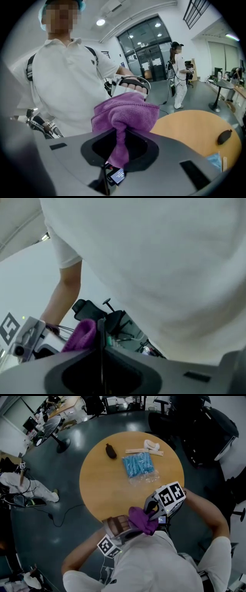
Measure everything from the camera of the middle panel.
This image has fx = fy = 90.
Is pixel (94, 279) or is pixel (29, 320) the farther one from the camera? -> pixel (94, 279)
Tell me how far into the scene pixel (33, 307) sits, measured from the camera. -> 4.3 ft
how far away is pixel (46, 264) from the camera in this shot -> 4.8 ft
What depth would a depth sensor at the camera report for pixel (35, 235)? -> 10.3 ft
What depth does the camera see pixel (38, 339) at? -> 0.4 ft
